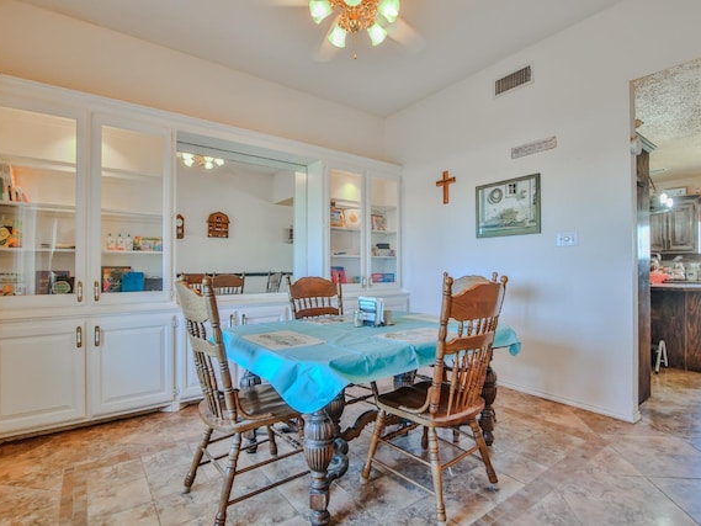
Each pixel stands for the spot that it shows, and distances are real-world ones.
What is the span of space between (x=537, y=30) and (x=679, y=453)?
126 inches

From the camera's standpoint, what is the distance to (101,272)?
278 cm

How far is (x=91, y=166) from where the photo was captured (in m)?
2.75

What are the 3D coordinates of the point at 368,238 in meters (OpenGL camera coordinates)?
(0.22, 0.29, -4.30)

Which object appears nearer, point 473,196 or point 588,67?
point 588,67

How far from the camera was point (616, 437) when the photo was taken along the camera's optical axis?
2.34m

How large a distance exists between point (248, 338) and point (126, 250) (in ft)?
5.57

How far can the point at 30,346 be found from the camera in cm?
250

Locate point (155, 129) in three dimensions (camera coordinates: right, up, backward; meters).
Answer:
(-1.53, 1.05, -2.98)

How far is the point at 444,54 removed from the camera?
3358mm

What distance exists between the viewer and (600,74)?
275 centimetres

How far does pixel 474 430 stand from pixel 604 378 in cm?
165

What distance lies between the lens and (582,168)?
2.87m

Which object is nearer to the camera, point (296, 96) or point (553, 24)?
point (553, 24)

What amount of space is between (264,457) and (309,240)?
93.3 inches

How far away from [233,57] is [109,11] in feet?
3.13

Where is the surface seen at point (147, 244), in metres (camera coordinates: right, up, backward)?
(-1.64, 0.15, -3.06)

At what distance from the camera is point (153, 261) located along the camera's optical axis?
3.04m

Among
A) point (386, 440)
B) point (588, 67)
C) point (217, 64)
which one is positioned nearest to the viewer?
point (386, 440)

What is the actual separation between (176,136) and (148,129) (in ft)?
0.73

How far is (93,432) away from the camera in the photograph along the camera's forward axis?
2608mm

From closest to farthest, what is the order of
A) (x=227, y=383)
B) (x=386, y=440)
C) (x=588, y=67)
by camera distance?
(x=227, y=383)
(x=386, y=440)
(x=588, y=67)

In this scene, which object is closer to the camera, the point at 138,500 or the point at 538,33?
the point at 138,500
